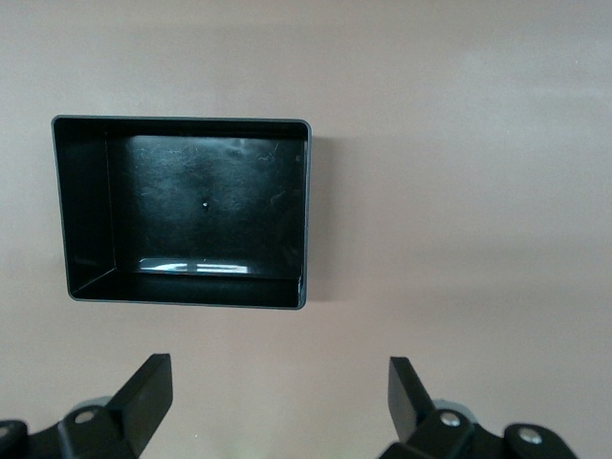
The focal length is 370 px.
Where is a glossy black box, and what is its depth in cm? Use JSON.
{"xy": [185, 209], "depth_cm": 56.3}
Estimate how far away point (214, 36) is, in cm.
52.6
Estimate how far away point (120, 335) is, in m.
0.612
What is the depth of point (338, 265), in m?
0.578
